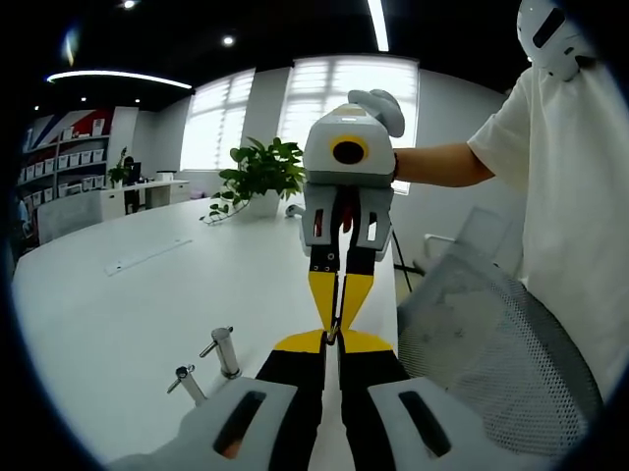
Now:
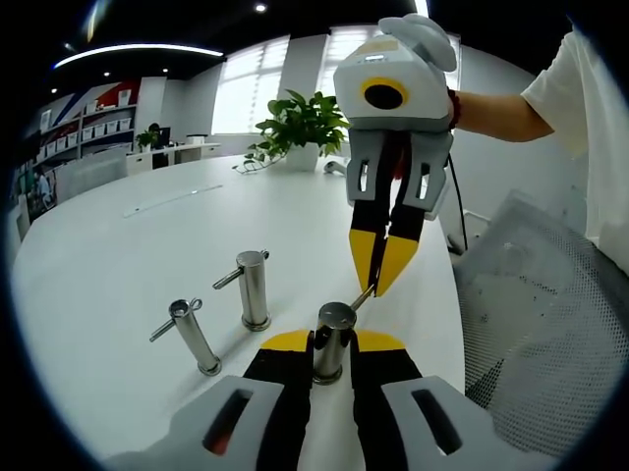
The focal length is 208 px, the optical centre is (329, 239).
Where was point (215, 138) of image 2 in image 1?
[184, 175]
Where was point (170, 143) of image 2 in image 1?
[140, 179]
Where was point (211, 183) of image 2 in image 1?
[182, 236]
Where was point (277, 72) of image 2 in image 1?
[242, 106]
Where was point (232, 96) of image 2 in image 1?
[199, 131]
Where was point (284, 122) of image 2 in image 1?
[245, 169]
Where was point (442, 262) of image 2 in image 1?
[389, 304]
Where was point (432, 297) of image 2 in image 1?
hidden
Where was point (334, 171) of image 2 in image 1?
[295, 214]
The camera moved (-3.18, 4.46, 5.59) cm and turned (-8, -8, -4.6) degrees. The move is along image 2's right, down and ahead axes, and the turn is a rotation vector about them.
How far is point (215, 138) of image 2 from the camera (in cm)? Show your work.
Match in image 1: (184, 175)
Lens distortion: too large to triangulate
Estimated depth ≈ 323.2 cm
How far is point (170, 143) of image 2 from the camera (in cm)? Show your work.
Match in image 1: (140, 179)
Lens distortion: too large to triangulate
Estimated depth ≈ 242.4 cm
